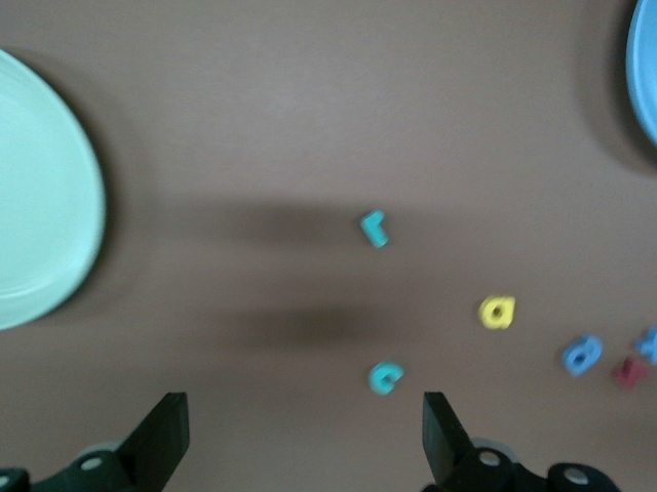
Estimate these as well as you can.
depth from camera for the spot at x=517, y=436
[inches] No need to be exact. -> 14 in.
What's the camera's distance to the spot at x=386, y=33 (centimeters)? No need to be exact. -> 28 cm.
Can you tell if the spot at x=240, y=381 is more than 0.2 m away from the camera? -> Yes.
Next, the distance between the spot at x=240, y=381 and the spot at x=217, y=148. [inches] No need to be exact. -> 7 in.
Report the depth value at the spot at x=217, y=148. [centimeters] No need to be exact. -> 29 cm.
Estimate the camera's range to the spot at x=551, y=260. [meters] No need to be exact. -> 0.33 m.
